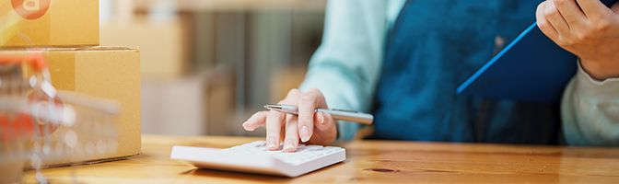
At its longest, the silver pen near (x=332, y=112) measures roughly 0.5 ft.
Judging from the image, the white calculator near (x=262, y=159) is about 0.6 ft long.
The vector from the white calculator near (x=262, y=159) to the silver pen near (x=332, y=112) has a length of 0.9 ft.
